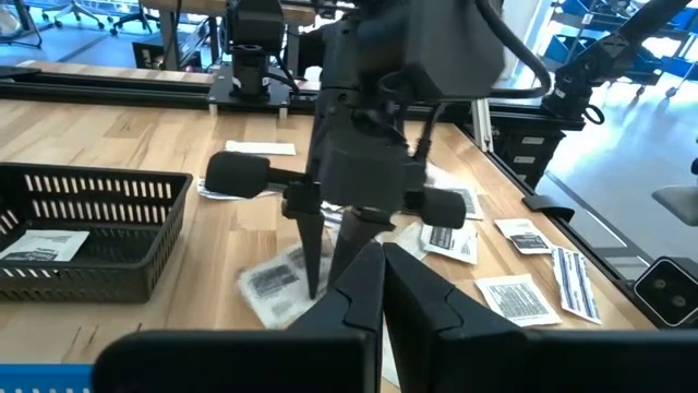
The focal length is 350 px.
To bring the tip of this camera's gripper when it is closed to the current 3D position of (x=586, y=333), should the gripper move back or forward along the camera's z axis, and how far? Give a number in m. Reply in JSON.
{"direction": "back", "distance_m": 0.074}

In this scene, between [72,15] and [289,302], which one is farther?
[72,15]

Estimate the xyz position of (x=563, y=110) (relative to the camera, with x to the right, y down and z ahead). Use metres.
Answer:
(0.412, -0.172, 0.680)

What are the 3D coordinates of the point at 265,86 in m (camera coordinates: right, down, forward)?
(-0.140, -0.184, 0.574)

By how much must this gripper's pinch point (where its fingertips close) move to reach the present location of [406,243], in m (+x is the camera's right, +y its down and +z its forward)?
(0.043, 0.024, 0.236)

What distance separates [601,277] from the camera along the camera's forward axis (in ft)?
1.118

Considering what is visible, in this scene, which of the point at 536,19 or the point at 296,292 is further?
the point at 536,19

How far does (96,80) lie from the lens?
0.558 meters

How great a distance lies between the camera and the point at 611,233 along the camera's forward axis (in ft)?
6.151

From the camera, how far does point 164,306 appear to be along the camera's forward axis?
0.256 meters

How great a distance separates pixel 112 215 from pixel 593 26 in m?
4.516

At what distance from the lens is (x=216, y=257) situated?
30.3cm

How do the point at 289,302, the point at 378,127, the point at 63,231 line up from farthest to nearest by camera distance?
the point at 63,231, the point at 289,302, the point at 378,127

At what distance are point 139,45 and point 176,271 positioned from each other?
2.493 meters

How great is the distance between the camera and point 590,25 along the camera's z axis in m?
3.520

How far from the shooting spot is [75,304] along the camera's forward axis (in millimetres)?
248

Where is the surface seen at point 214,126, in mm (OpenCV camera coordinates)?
(-200, -107, 514)

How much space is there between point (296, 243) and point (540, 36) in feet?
14.429

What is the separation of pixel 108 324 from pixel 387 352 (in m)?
0.193

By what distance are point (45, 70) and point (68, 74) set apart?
0.189ft

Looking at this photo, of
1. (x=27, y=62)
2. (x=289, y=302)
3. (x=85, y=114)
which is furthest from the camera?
(x=27, y=62)

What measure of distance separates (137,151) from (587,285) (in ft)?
1.685

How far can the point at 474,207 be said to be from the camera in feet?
1.349

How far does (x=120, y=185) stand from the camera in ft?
0.981

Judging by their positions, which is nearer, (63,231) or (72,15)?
(63,231)

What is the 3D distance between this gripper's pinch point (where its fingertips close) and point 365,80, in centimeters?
13.1

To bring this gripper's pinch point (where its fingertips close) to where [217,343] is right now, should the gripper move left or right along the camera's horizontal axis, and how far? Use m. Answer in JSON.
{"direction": "left", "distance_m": 0.023}
